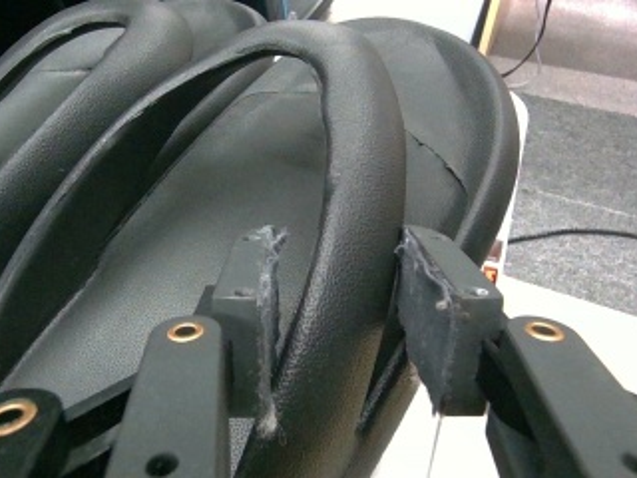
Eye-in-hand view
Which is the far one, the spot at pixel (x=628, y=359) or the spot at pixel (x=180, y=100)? spot at pixel (x=628, y=359)
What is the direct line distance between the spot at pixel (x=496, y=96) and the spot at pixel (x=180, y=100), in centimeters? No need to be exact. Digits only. 11
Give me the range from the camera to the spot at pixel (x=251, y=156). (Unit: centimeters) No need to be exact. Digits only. 16
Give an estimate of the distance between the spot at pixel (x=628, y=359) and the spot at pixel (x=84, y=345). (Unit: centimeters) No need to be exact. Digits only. 33
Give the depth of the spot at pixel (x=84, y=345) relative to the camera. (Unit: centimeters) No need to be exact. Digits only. 12
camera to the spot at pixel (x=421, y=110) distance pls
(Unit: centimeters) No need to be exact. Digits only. 17
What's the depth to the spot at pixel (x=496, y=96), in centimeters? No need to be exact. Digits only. 16
